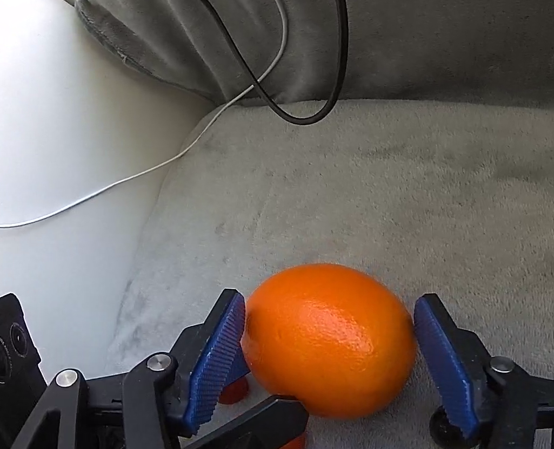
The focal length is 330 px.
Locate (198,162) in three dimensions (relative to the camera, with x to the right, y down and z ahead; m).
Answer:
(-0.074, -0.057, 0.304)

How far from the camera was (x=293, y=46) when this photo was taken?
0.20 m

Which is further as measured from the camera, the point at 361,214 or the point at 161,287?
the point at 161,287

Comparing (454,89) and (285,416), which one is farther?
(454,89)

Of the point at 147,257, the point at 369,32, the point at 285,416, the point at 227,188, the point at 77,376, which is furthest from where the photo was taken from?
the point at 147,257

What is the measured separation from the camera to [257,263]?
0.21 metres

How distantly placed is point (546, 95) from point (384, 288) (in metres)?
0.14

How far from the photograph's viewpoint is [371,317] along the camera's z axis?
0.10m

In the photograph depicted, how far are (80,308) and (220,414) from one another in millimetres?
205

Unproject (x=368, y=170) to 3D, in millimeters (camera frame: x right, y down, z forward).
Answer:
(50, -30, 177)

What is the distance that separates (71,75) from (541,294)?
38.5 cm

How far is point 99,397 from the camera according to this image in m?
0.07

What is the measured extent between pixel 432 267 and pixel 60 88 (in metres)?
0.34

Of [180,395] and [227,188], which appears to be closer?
[180,395]

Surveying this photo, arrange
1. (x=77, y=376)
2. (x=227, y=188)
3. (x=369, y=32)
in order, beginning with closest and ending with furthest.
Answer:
(x=77, y=376)
(x=369, y=32)
(x=227, y=188)

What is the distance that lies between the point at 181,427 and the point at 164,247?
0.24 metres

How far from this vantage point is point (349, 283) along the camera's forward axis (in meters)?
0.12

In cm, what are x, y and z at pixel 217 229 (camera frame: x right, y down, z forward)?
(-4.6, 0.4, 25.0)

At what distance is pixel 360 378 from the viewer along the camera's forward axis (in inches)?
3.87

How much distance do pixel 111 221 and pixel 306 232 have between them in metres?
0.23

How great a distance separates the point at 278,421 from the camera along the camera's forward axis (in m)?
0.10

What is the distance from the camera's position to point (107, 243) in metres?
0.32

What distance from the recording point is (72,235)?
28.9 cm
